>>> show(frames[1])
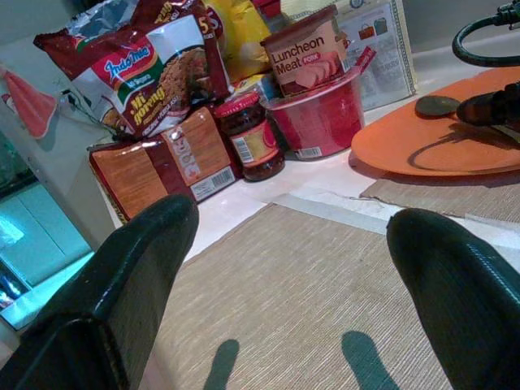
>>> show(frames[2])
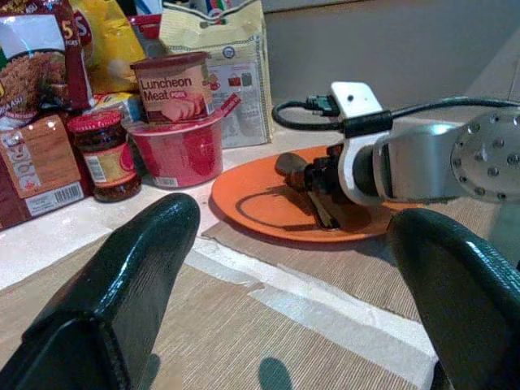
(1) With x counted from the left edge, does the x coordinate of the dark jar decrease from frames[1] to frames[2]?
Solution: yes
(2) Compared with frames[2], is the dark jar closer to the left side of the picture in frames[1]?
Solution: no
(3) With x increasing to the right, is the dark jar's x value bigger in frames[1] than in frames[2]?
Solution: yes
